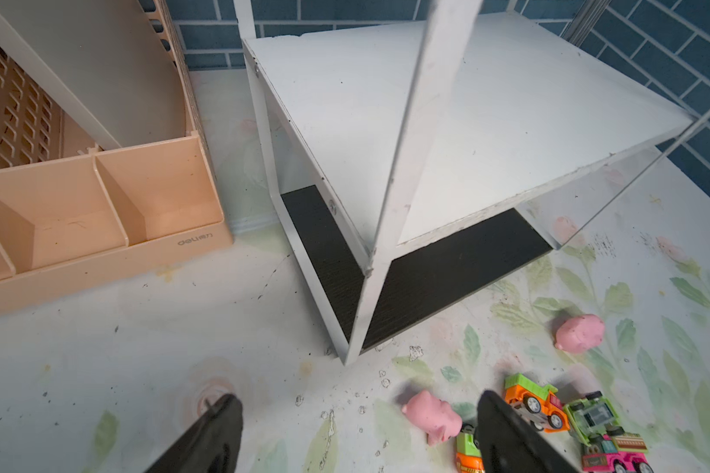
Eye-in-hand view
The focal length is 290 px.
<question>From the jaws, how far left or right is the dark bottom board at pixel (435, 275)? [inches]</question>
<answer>Right 3.4 in</answer>
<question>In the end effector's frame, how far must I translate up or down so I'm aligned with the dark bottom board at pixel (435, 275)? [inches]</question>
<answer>Down 3.9 in</answer>
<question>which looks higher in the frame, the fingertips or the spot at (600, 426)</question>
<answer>The fingertips</answer>
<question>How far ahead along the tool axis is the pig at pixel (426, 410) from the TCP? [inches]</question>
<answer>~3.7 in</answer>
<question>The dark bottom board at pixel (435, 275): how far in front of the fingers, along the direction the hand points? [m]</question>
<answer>~0.207 m</answer>
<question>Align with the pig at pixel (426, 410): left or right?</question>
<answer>Right</answer>
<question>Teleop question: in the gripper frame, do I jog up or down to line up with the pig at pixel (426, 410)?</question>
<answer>Down</answer>
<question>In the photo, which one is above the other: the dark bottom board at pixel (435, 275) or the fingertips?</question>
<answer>The dark bottom board at pixel (435, 275)</answer>
